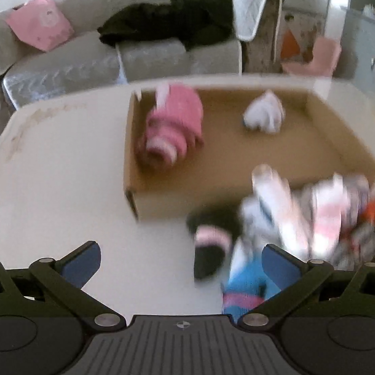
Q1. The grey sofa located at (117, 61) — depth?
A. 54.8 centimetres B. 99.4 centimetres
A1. B.

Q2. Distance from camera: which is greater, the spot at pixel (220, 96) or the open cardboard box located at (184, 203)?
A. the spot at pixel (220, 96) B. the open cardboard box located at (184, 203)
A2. A.

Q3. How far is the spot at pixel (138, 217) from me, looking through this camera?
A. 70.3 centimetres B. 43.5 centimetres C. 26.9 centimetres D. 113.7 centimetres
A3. C.

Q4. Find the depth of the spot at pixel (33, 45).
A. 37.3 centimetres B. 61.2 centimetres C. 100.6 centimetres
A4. C.

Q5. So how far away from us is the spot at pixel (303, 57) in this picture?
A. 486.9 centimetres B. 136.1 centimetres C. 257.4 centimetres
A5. B.

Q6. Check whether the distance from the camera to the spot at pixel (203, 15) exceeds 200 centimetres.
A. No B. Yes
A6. A.

